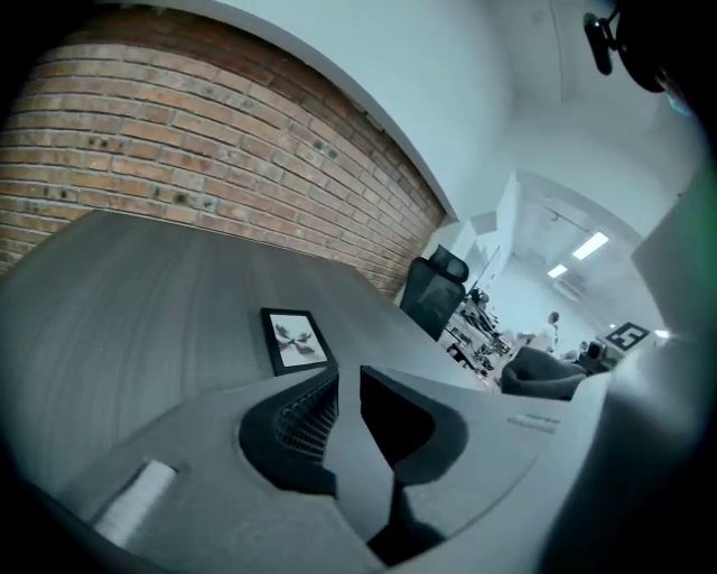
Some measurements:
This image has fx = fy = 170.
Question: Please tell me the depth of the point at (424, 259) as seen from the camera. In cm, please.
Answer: 109.7 centimeters

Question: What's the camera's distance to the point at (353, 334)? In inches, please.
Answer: 16.7 inches

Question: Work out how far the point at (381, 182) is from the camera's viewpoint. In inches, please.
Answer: 31.0 inches

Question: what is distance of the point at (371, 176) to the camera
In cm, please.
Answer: 74.2 centimeters

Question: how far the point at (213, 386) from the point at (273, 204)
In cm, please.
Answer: 62.4 centimeters

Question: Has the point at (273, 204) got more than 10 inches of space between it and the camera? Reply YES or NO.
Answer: YES

